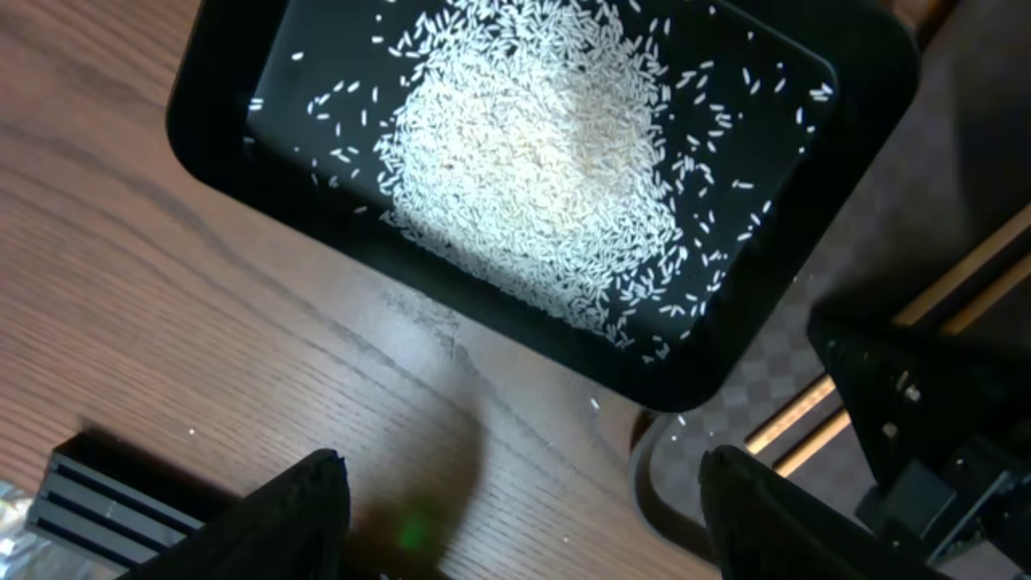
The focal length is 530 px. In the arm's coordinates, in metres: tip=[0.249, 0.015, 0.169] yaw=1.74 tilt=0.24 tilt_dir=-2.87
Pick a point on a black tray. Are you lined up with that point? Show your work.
Black tray: pixel (840, 42)
Where the gripper would land: (525, 281)
Error right in the image: about 0.135 m
Error up in the image: about 0.112 m
Image right, in the arm's axes = (cos(yaw), sin(yaw)) = (cos(1.74), sin(1.74)) = (-0.168, 0.986)
Image up, in the arm's axes = (-sin(yaw), cos(yaw)) = (-0.986, -0.168)
Move = error right * image right + error up * image up = 0.135 * (-0.168, 0.986) + 0.112 * (-0.986, -0.168) = (-0.133, 0.114) m
Target = tip + move = (0.249, 0.015) + (-0.133, 0.114) = (0.116, 0.129) m
Length of the move = sqrt((-0.133)^2 + 0.114^2) = 0.175 m
Lined up (within 0.02 m)? 0.175 >= 0.02, so no
